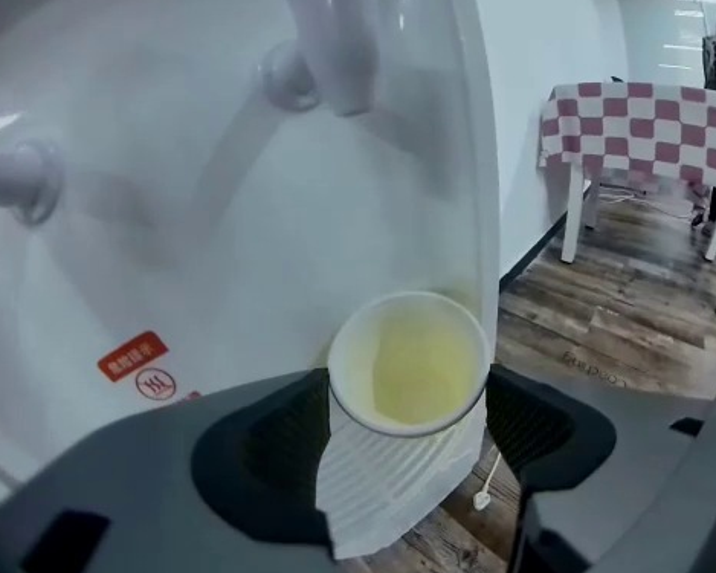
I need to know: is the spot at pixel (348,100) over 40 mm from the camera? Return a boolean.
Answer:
true
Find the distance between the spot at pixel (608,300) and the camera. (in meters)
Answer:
Somewhere near 0.523 m.
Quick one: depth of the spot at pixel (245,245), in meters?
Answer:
Estimated at 0.083 m.
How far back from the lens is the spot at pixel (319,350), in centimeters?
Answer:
Roughly 11.7 cm from the viewpoint.
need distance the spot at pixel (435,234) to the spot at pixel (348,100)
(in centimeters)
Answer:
Close to 7.8 cm.
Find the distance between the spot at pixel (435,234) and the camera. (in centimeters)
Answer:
Close to 11.7 cm.
